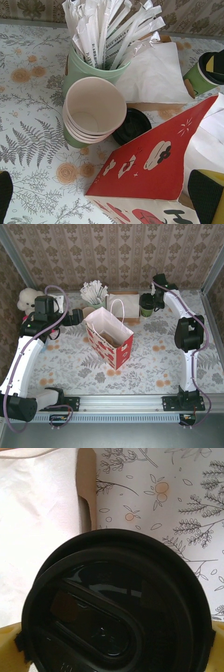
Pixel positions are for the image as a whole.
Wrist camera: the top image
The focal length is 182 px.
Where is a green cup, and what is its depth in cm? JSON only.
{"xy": [203, 75], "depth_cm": 42.3}
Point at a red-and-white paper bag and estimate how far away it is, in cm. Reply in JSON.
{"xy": [155, 159], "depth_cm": 18.4}
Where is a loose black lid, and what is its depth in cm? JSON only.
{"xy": [131, 126], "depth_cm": 41.3}
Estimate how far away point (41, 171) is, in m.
0.346
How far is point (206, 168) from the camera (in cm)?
24.2
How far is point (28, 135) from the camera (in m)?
0.366
